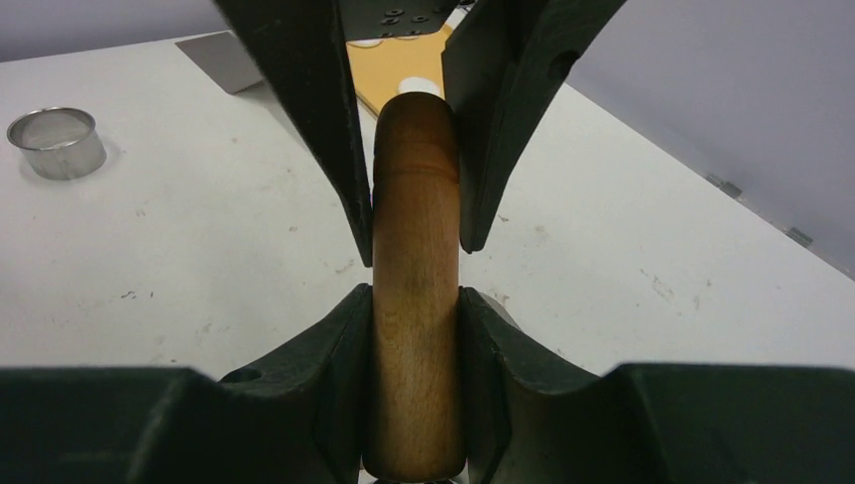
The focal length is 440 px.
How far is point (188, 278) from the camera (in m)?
0.33
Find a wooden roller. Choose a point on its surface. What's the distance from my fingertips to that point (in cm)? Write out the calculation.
Where the fingertips would meet: pixel (415, 295), depth ≈ 14.9 cm
Wooden roller: pixel (413, 444), depth ≈ 10.7 cm
Forward = object depth - fingertip depth = 10.7 - 14.9 = -4.2 cm
Right of the fingertips ≈ 0.0 cm
Down from the fingertips ≈ 3.2 cm
Total distance = √(forward² + right² + down²) = √((-4.2)² + 0.0² + 3.2²) = 5.3 cm
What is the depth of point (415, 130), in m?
0.14
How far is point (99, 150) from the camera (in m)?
0.39
